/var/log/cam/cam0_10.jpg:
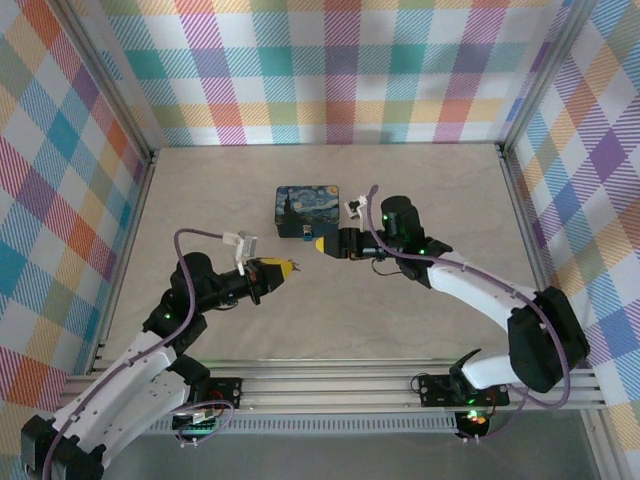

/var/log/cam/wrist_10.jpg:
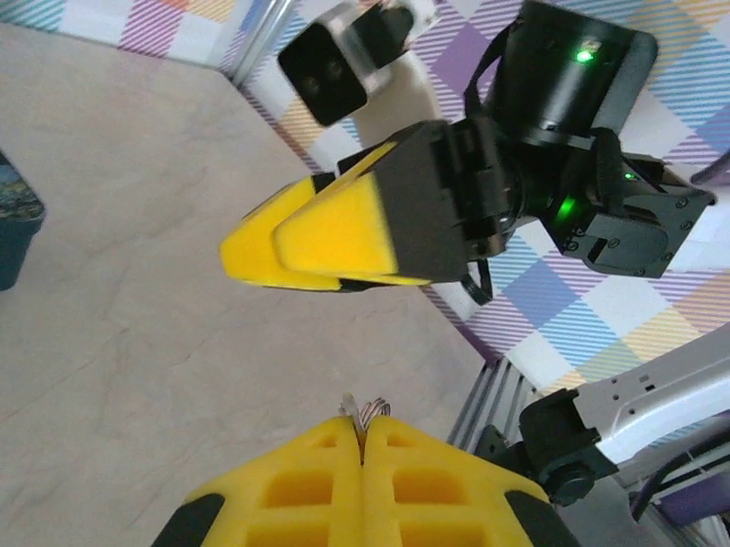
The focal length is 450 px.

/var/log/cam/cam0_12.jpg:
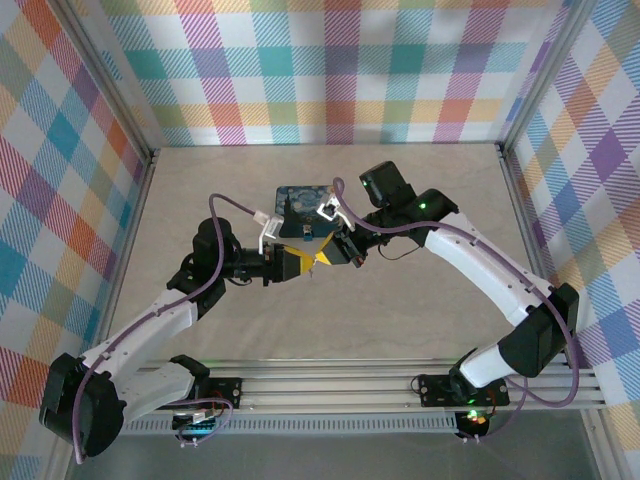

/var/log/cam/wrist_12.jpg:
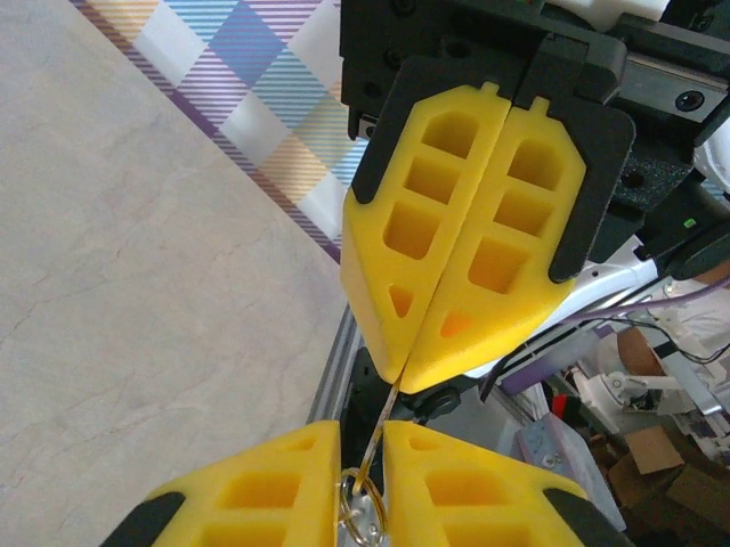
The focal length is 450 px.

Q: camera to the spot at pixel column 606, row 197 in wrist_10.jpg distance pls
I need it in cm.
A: 24.3 cm.
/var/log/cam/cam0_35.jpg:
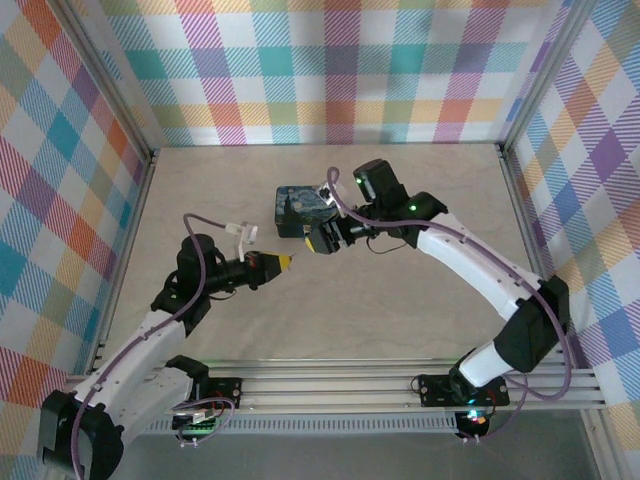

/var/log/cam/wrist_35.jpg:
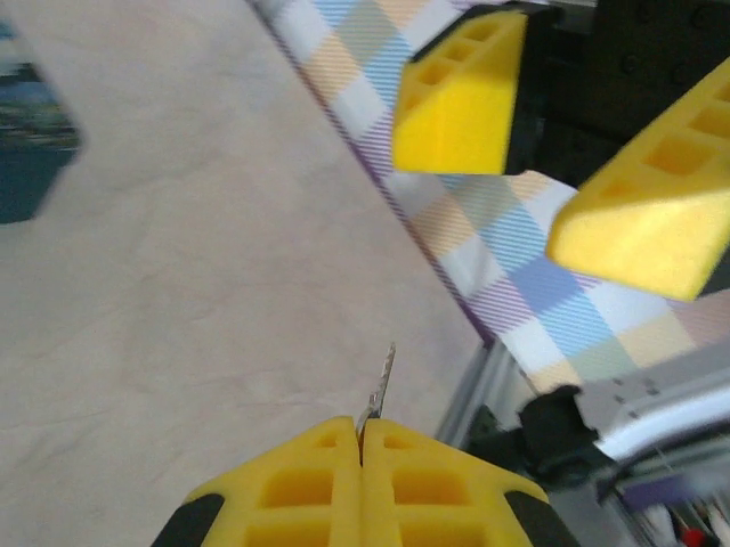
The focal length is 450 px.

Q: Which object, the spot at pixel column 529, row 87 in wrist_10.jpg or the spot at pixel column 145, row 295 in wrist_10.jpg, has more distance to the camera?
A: The spot at pixel column 145, row 295 in wrist_10.jpg.
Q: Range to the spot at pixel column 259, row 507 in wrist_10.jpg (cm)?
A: 6.1 cm.
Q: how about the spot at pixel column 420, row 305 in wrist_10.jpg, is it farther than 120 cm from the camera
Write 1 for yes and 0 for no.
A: 0
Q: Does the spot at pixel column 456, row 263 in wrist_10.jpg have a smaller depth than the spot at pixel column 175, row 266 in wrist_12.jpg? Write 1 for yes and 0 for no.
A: 1
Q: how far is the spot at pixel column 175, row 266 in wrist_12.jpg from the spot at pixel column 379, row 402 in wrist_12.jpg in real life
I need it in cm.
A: 26.7 cm.
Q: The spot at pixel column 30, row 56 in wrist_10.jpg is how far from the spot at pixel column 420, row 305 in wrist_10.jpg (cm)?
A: 59.7 cm.
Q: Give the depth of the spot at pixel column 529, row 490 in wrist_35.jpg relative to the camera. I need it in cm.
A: 6.4 cm.
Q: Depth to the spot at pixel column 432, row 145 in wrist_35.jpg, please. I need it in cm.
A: 14.5 cm.
